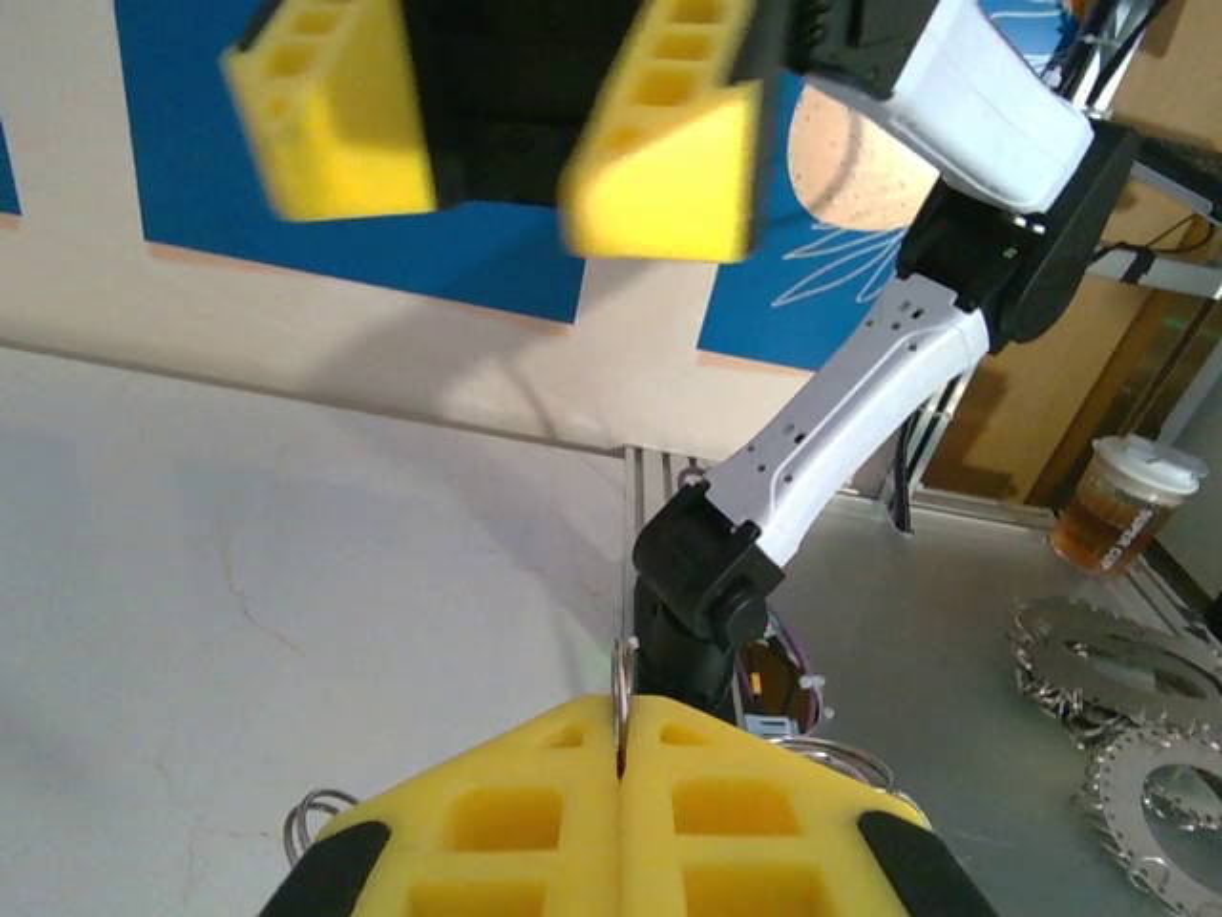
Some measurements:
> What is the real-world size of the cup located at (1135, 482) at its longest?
0.143 m.
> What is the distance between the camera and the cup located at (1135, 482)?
0.713 m.
